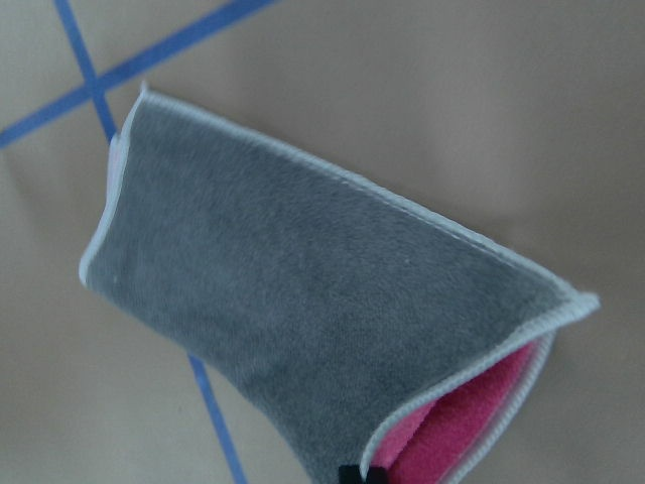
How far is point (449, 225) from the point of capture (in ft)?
0.663

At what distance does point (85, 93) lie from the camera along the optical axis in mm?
266

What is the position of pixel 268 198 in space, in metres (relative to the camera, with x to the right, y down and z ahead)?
(-0.027, -0.021, 0.231)

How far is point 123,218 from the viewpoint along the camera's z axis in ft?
0.897

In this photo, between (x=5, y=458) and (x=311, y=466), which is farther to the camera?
(x=5, y=458)

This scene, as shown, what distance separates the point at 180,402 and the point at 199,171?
5.92 inches

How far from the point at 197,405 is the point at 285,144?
174 mm

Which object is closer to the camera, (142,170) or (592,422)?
(592,422)

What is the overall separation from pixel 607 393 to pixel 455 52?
155 millimetres

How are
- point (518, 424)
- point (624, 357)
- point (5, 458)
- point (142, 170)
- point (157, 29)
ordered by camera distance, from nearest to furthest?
point (624, 357)
point (518, 424)
point (157, 29)
point (142, 170)
point (5, 458)

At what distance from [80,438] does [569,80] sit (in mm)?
392

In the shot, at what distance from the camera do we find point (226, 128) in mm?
233

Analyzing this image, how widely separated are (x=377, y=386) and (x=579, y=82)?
15.5 centimetres

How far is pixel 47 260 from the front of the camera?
315 millimetres

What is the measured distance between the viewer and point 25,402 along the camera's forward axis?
0.373 metres

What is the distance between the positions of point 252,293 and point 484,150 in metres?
0.134

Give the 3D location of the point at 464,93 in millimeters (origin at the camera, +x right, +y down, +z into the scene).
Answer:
(57, -59, 188)

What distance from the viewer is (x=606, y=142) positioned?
0.173 metres

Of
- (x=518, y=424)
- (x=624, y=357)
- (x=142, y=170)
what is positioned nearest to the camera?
(x=624, y=357)

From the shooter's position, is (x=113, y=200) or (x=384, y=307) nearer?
(x=384, y=307)

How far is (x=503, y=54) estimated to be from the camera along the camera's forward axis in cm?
17.9

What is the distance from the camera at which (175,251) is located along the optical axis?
261 millimetres

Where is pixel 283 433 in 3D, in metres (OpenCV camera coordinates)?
(-0.021, 0.105, 0.253)
